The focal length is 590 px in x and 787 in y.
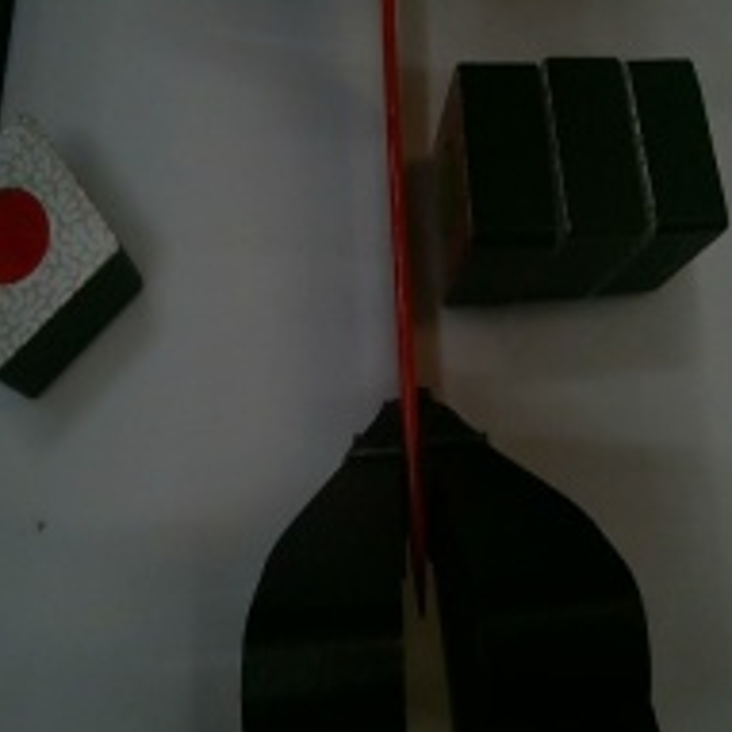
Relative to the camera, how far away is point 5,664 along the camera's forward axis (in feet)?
0.454

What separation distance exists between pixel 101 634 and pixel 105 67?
11.1 cm

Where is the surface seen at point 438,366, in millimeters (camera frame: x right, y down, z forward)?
(19, 0, 155)

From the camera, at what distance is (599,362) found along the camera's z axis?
158 millimetres

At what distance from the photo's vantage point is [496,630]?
0.238 ft

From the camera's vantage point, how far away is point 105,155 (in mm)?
159

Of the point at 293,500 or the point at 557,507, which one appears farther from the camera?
the point at 293,500

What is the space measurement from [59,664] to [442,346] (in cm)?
10.8

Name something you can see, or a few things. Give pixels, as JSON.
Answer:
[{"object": "board", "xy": [251, 93]}, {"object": "knife", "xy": [396, 247]}]

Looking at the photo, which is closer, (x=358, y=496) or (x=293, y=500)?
(x=358, y=496)

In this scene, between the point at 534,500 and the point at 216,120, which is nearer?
the point at 534,500

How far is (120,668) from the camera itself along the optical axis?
0.457ft

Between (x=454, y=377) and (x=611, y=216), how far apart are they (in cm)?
5.0

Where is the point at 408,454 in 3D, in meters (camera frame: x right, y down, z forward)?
(0.008, 0.013, 0.116)

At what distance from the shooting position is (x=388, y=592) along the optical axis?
7.8 centimetres

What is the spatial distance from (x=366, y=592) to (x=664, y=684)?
4.27 inches

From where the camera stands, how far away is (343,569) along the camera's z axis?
0.083 meters

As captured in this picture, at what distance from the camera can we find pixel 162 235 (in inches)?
6.14
